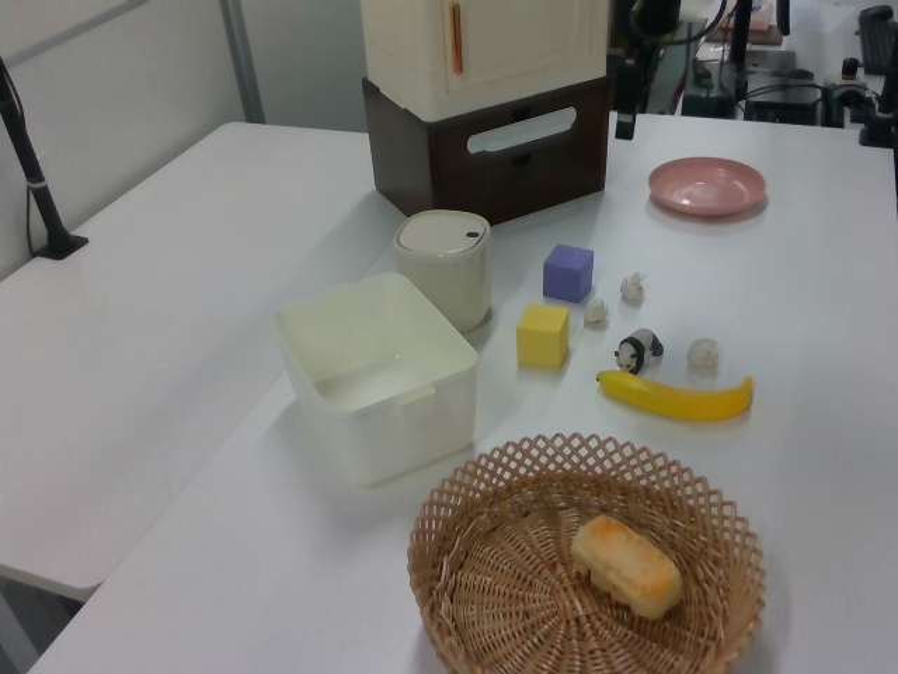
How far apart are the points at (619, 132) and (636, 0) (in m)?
0.149
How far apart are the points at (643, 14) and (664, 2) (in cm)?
2.5
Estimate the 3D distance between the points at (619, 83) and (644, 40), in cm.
5.4
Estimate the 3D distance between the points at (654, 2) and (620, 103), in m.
0.111
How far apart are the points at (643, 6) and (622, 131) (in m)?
0.142
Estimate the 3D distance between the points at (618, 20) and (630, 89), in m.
0.078
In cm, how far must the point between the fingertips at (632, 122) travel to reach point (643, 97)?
4.2
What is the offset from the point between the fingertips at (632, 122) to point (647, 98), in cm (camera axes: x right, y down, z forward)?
2.2, -3.3, 1.3
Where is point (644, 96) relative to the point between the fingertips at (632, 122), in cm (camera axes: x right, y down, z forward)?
1.8, -3.6, 1.2
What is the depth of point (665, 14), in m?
0.936
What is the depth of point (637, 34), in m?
0.949
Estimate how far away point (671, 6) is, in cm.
93.4
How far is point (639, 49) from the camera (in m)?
0.959
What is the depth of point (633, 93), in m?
0.960
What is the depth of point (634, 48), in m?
0.959
